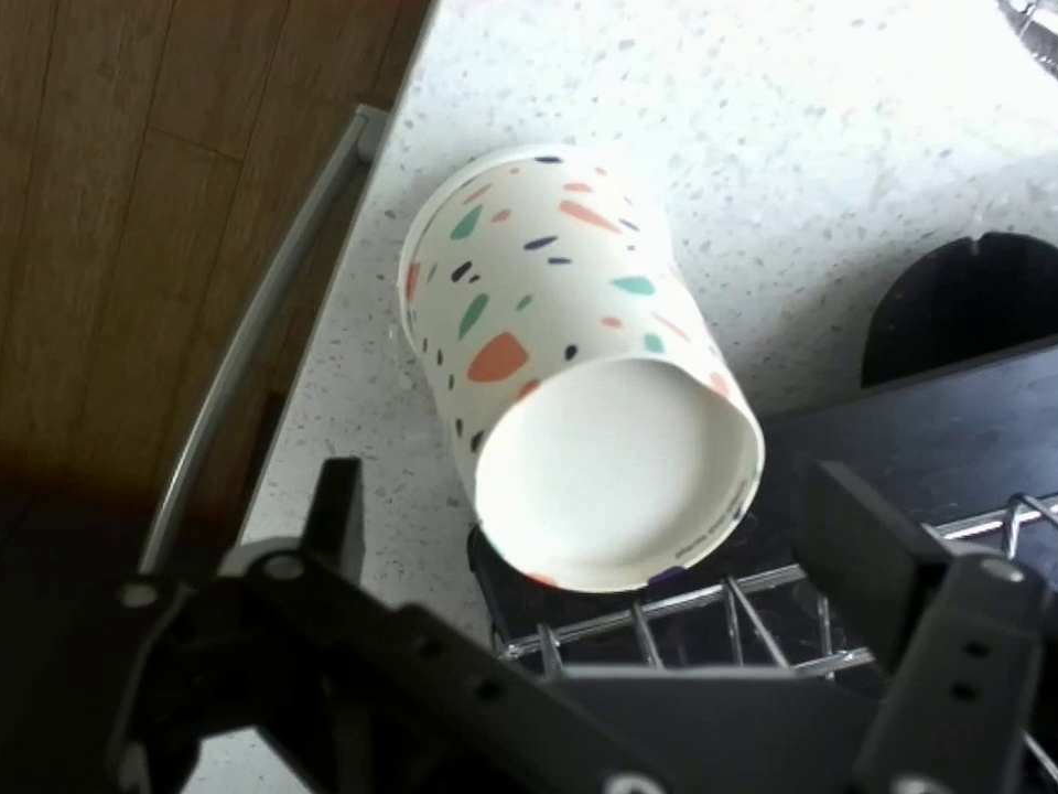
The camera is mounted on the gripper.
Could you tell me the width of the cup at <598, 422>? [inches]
2.5
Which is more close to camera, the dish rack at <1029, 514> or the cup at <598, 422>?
cup
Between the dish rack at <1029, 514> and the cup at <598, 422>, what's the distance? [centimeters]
13.4
